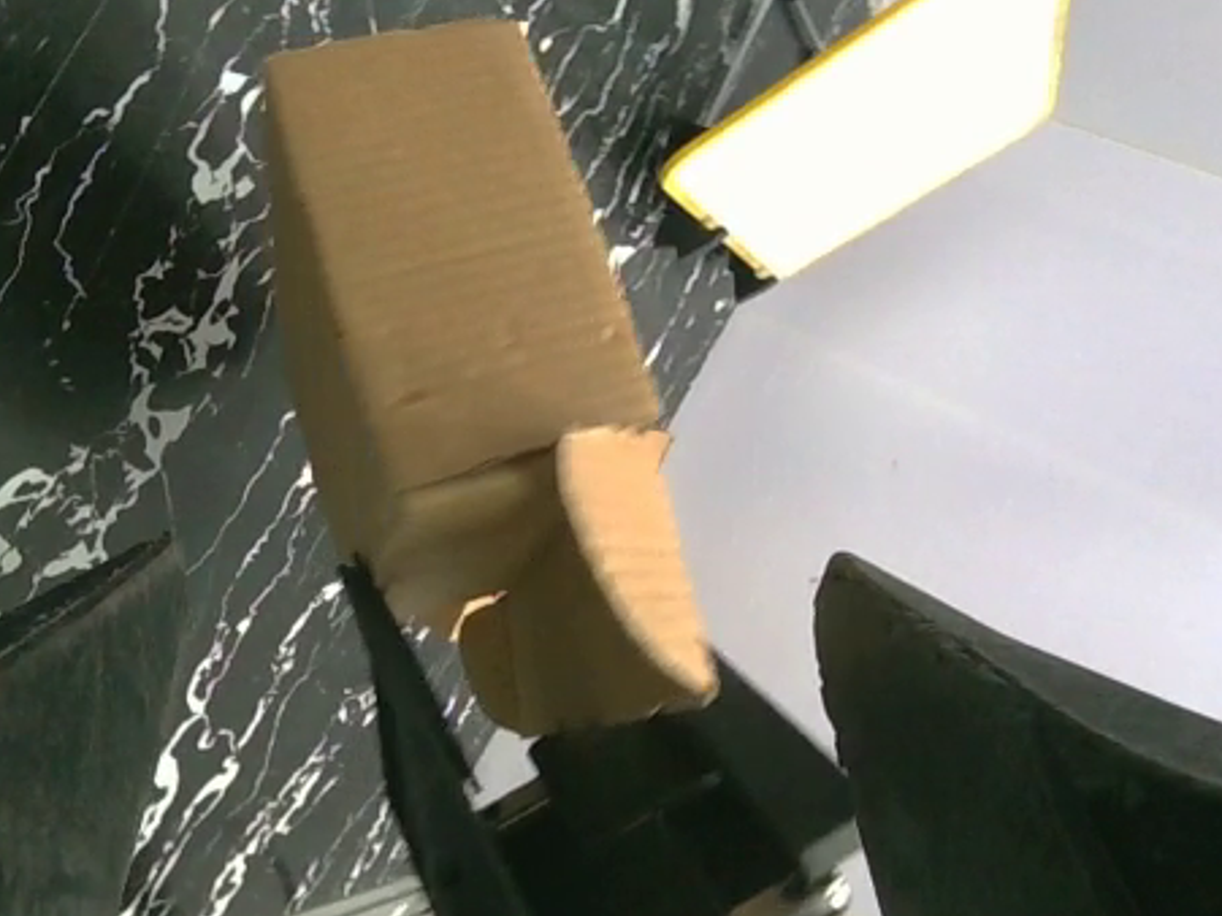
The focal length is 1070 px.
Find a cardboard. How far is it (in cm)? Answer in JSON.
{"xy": [478, 405], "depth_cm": 18.9}
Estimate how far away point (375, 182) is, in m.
0.200
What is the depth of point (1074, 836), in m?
0.080
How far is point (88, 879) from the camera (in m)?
0.114
